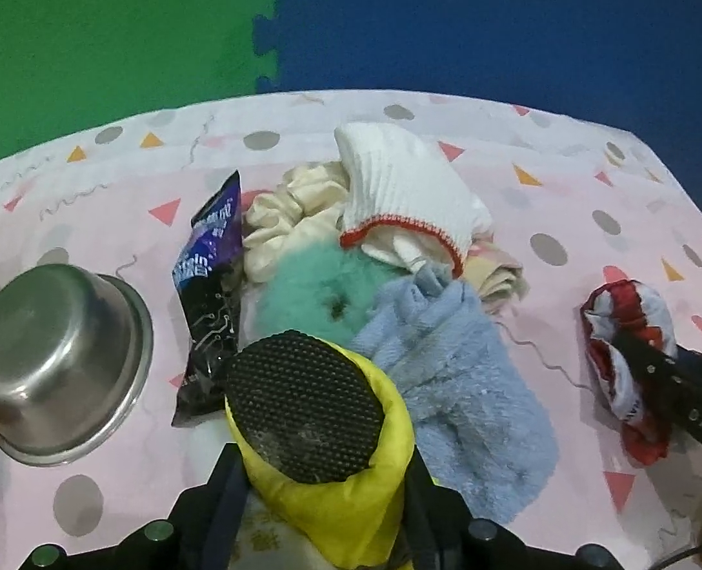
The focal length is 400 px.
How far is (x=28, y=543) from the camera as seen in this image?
11.7cm

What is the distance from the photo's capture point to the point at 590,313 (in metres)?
0.228

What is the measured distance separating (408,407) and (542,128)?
40.9 centimetres

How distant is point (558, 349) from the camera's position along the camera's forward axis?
0.220m

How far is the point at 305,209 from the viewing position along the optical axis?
0.221 m

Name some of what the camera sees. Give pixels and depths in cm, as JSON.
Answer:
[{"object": "pink patterned tablecloth", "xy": [582, 224], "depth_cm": 30.3}, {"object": "cream scrunchie", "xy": [292, 217], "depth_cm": 23.8}, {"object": "white knit sock", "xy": [402, 191], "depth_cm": 18.7}, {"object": "dark snack packet", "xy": [208, 296], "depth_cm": 17.9}, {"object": "upturned steel bowl", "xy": [60, 366], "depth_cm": 14.7}, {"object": "blue fluffy cloth", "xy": [460, 392], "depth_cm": 13.6}]

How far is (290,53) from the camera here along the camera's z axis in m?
0.366

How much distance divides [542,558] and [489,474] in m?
0.084

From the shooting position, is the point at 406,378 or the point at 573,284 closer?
the point at 406,378

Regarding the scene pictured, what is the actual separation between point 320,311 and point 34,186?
33.1 centimetres

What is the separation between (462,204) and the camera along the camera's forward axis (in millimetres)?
205

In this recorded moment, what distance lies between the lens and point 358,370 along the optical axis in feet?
0.378

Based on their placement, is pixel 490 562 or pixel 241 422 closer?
pixel 490 562

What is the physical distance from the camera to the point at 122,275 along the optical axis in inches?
8.93

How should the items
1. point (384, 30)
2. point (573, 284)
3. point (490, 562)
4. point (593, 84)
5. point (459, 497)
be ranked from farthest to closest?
point (593, 84), point (384, 30), point (573, 284), point (459, 497), point (490, 562)

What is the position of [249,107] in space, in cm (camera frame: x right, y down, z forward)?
(-9.6, -18.1, 36.1)

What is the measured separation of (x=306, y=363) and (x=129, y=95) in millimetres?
393

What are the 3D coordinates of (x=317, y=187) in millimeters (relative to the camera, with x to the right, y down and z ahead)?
(-18, -55, 216)
